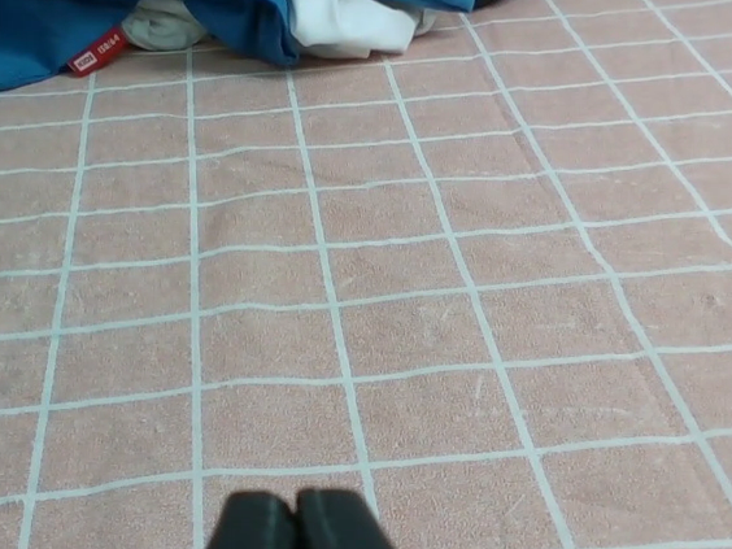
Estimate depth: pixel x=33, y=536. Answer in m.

0.317 m

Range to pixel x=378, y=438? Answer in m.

0.348 m

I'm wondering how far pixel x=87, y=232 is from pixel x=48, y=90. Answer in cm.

13.8 cm

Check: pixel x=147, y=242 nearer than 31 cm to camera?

Nope

